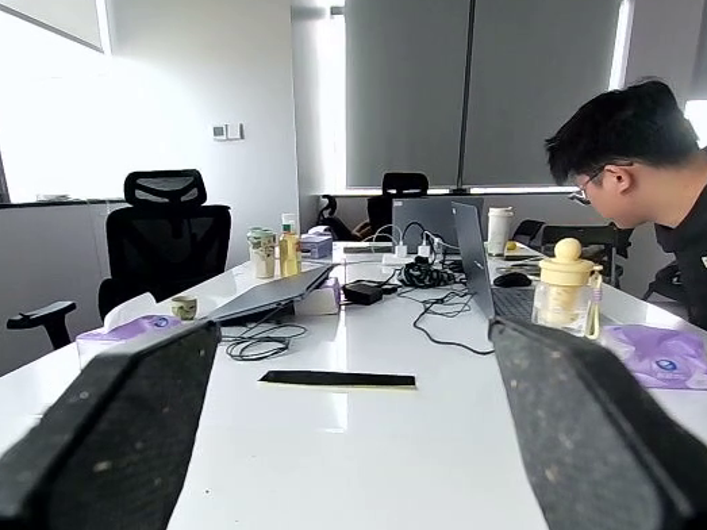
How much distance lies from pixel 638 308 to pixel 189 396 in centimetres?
103.9

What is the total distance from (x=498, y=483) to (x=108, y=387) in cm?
38.0

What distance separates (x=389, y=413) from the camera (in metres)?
0.479

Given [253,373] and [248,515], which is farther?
[253,373]

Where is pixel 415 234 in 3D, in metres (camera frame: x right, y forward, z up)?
(0.217, 1.441, 0.104)

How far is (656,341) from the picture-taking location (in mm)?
549

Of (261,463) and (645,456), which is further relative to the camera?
(261,463)

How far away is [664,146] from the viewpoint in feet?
2.262

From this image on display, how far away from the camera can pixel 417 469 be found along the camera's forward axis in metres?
0.375

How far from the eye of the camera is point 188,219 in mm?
1679

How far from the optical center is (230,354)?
658 millimetres

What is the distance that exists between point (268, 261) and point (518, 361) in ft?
3.817

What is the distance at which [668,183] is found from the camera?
0.711 metres

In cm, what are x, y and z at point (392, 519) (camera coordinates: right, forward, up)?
(3.2, 31.5, -20.7)

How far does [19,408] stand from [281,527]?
0.408m

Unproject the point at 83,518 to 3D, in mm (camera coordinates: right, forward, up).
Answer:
(-37, 54, -35)

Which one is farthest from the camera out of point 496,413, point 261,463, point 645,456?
point 496,413

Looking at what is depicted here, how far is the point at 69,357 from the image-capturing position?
66.2cm

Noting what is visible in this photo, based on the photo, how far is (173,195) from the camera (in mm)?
1658

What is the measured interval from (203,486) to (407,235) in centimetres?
117.1

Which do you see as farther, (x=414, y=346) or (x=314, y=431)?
(x=414, y=346)

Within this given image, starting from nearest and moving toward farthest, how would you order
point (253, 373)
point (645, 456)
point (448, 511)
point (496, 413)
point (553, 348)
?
1. point (645, 456)
2. point (553, 348)
3. point (448, 511)
4. point (496, 413)
5. point (253, 373)

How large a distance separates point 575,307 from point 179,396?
634 mm
